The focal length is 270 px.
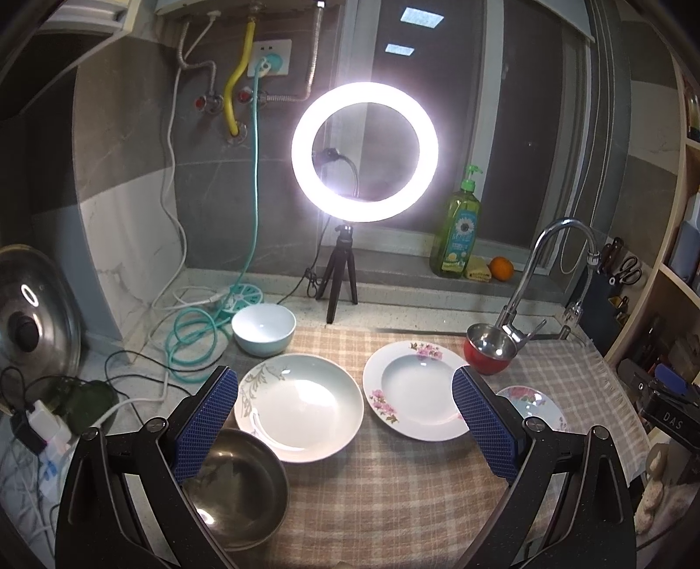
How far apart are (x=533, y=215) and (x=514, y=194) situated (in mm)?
128

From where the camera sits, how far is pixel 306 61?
0.379 metres

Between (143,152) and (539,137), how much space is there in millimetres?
1026

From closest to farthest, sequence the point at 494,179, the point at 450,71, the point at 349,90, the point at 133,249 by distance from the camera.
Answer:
the point at 349,90 < the point at 133,249 < the point at 450,71 < the point at 494,179

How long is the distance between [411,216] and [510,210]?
34.1 cm

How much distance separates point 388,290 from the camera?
0.650 m

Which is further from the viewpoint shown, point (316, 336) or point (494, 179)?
point (494, 179)

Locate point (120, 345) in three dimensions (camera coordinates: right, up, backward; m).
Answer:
(-0.437, -0.105, -0.377)

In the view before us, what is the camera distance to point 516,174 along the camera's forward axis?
0.629 meters

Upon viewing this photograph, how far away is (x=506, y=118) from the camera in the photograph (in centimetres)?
53.1

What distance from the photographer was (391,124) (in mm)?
564

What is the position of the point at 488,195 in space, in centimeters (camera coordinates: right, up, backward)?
(41.6, 27.5, -66.6)

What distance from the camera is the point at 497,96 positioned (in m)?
0.486

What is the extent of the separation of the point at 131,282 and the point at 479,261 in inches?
33.35

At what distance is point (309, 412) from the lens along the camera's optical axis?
0.358 meters

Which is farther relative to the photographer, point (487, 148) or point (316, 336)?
point (487, 148)

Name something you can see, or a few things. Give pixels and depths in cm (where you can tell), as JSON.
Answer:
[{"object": "lit ring light", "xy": [364, 151]}, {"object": "pale white bowl", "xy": [264, 328], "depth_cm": 46.0}, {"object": "pink-flower plate", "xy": [416, 390], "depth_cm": 41.1}, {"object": "red steel-lined bowl", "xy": [490, 348]}, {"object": "steel bowl", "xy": [239, 486], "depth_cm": 22.0}, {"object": "leaf-pattern plate", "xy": [302, 407], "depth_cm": 36.3}]

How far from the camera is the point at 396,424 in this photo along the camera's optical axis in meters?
0.326
